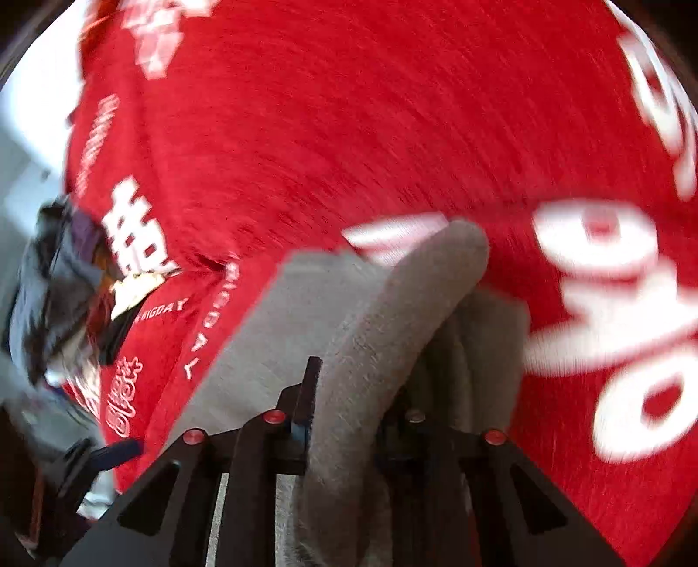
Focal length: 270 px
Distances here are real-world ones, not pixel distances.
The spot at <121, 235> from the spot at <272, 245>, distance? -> Looks like 492 millimeters.
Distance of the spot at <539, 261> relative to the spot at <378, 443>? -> They're about 160 millimeters apart.
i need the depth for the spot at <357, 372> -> 83 millimeters or so.
